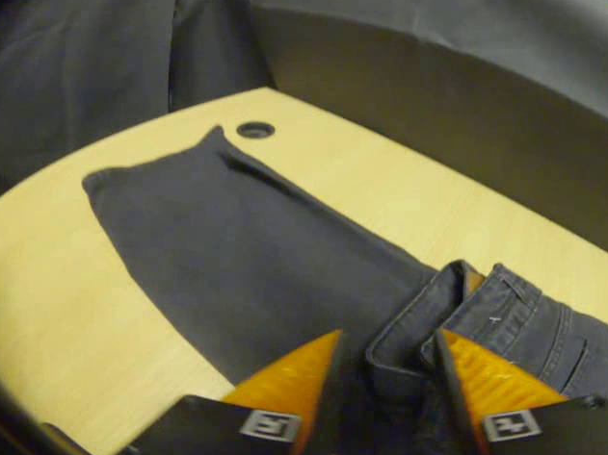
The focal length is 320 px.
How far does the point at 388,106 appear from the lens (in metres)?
0.41

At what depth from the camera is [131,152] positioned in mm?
354

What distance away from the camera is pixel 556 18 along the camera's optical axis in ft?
0.58

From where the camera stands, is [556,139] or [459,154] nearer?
[556,139]

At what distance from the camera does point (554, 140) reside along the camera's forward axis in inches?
10.66

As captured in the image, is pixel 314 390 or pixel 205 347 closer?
pixel 314 390

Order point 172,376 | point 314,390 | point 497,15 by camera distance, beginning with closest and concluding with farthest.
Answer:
point 314,390, point 172,376, point 497,15

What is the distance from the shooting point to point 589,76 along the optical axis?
191 millimetres

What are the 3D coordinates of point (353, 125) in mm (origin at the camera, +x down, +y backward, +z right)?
(-186, -465, 73)

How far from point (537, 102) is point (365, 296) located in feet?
1.05

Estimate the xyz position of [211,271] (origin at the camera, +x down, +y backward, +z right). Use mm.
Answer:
(40, -238, -76)

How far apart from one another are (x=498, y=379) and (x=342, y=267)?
0.565 feet

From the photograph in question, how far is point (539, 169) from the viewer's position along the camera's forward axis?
0.31 m

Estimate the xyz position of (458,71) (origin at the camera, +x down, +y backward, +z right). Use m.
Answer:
(-0.224, -0.302, 0.179)

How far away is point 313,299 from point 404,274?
81 mm

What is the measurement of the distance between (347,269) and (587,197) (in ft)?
1.13

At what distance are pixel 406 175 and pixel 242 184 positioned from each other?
8.37 inches

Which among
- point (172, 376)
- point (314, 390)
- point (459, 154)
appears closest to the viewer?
point (314, 390)

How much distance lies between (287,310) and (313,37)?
0.45 meters

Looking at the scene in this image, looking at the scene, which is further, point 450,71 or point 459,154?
point 459,154

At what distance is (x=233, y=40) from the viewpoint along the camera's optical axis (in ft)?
1.81

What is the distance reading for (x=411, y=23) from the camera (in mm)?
303

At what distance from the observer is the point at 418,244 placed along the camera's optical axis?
11.59 inches
